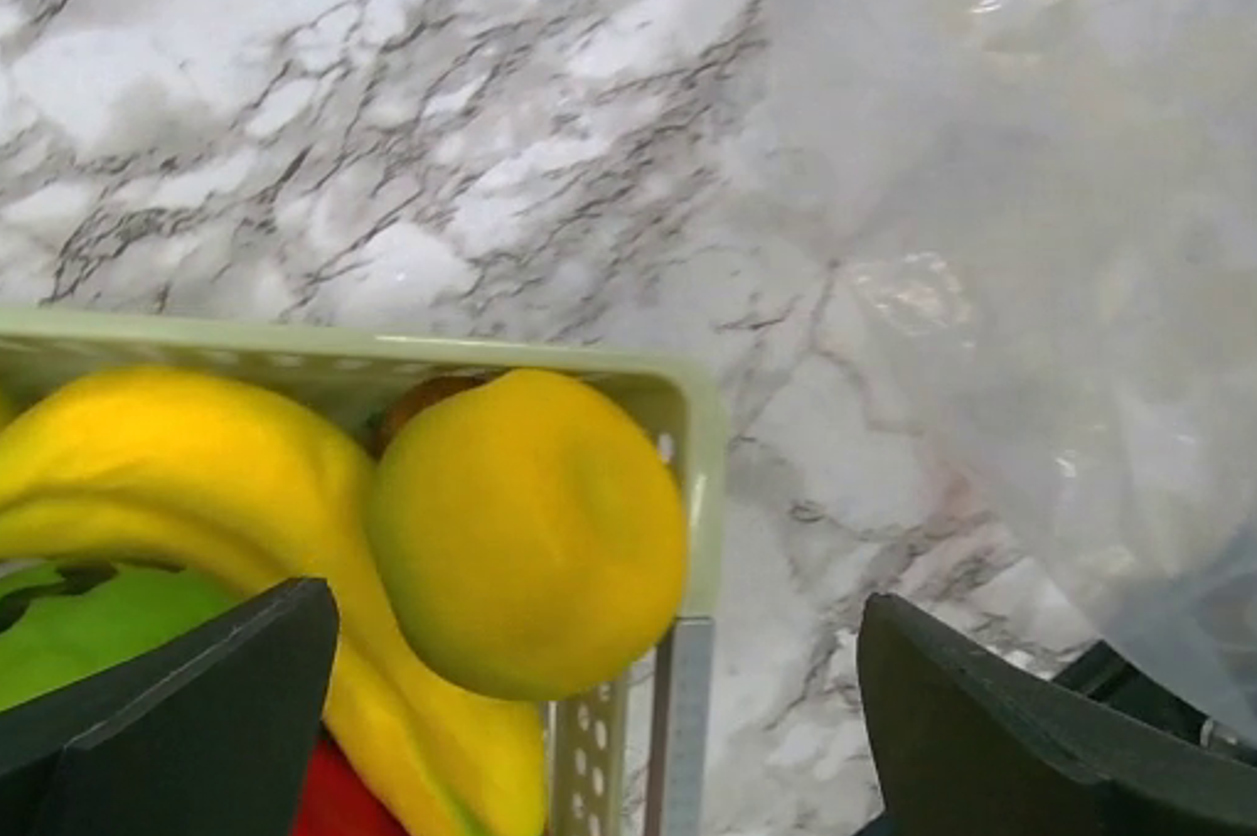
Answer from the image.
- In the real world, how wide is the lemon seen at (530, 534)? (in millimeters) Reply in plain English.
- The real-world width of the lemon seen at (530, 534) is close to 70 millimeters.
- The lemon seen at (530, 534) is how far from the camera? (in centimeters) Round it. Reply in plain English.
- In this image, the depth of the lemon seen at (530, 534) is roughly 19 centimeters.
